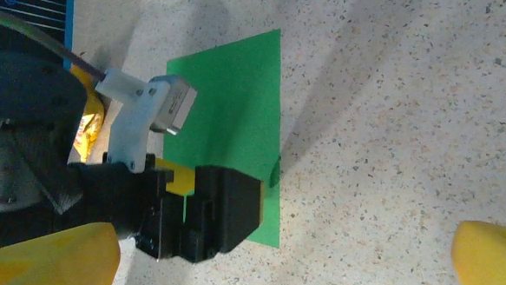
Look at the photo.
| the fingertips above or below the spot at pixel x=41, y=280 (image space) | Above |
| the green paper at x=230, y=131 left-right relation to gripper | Left |
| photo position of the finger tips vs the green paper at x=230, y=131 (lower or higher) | Lower |
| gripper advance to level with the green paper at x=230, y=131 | 23 cm |
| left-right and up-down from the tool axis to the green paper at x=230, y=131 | Left by 5 cm, down by 9 cm |
